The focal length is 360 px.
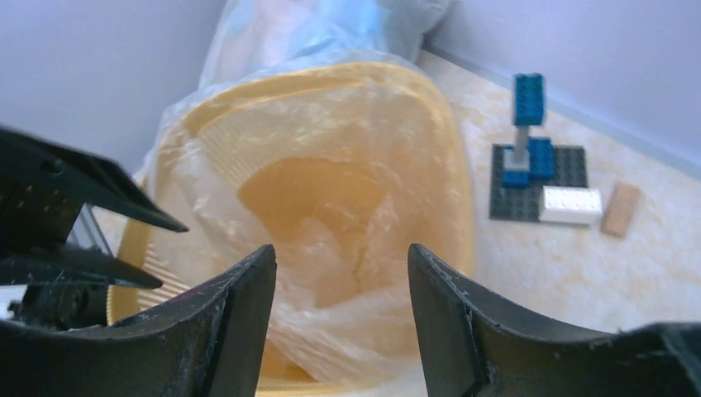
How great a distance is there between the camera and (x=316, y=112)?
1.065ft

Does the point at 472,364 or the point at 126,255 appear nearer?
the point at 472,364

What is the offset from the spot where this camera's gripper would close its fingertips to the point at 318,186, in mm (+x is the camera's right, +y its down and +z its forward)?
(-33, -37, 266)

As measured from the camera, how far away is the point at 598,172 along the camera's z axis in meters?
0.51

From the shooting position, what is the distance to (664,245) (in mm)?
444

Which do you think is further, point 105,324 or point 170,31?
point 170,31

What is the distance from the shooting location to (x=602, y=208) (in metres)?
0.48

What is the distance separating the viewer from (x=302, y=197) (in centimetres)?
42.2

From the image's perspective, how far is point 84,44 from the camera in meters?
0.61

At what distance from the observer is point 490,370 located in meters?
0.06

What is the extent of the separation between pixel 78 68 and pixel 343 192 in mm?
566

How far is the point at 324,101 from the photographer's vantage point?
0.32 meters

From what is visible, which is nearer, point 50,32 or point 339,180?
point 339,180

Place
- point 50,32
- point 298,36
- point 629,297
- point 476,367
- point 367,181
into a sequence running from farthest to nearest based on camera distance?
point 50,32, point 298,36, point 629,297, point 367,181, point 476,367

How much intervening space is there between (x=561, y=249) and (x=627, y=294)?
0.09 m

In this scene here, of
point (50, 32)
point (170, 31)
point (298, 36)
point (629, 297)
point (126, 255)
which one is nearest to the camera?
point (126, 255)

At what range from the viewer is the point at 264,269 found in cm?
12.4

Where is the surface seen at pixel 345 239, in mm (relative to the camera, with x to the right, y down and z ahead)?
(-6, 46, 430)

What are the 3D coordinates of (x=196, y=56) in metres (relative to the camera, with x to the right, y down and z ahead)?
(-0.328, -0.306, 0.752)

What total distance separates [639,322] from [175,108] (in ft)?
1.80

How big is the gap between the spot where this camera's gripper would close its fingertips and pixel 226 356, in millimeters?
71

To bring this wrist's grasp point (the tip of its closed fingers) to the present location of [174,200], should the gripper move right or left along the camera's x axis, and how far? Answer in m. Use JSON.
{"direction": "left", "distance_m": 0.136}

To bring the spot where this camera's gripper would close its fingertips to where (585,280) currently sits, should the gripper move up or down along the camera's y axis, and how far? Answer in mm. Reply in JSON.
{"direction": "down", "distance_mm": 80}

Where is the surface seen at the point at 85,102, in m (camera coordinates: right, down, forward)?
(-0.500, -0.185, 0.665)

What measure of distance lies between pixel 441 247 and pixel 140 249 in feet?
0.75

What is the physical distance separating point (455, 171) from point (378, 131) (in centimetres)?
10.3

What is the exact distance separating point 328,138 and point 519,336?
300 millimetres
